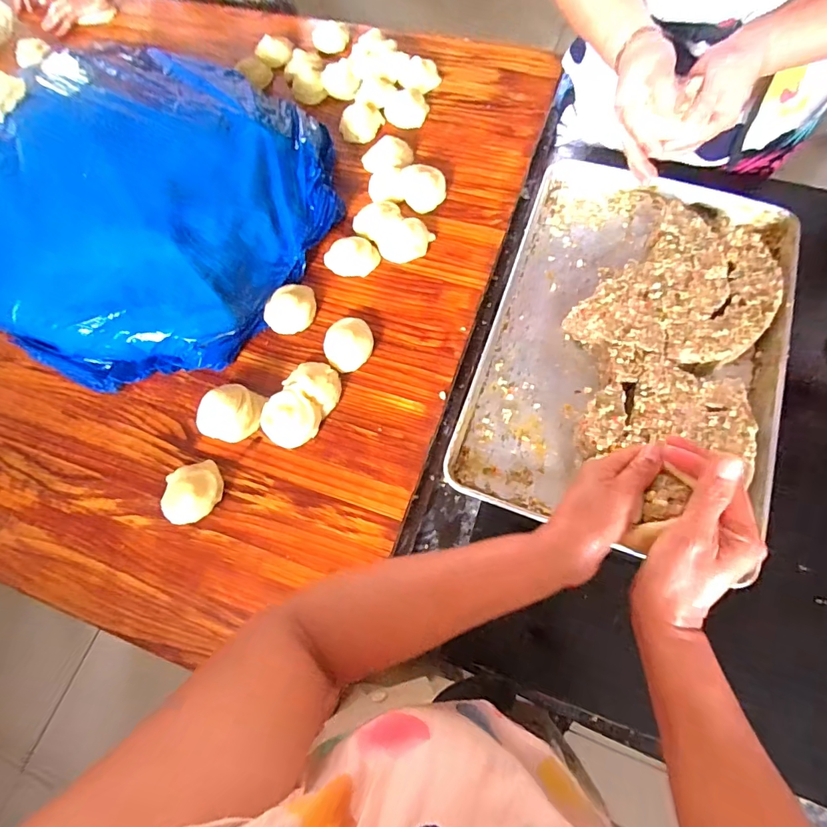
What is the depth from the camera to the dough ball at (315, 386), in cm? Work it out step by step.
Opposite edges: (292, 370), (338, 403)
Actual span across the line of sight ~ 8.3 cm
Span in pixels = sqrt((338 - 292)**2 + (403 - 370)**2) = 57 px
Focal length ~ 450 px
Distance = focal length * actual span / span in pixels = 450 * 8.3 / 57 = 65.5 cm
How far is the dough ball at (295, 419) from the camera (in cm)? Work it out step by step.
Opposite edges: (259, 419), (323, 419)
Actual span across the line of sight ~ 9.1 cm
Span in pixels = 323 - 259 = 64 px
Distance = focal length * actual span / span in pixels = 450 * 9.1 / 64 = 64.0 cm
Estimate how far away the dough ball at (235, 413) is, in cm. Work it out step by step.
Opposite edges: (197, 407), (260, 424)
Actual span across the line of sight ~ 9.4 cm
Span in pixels = sqrt((260 - 197)**2 + (424 - 407)**2) = 65 px
Distance = focal length * actual span / span in pixels = 450 * 9.4 / 65 = 65.1 cm
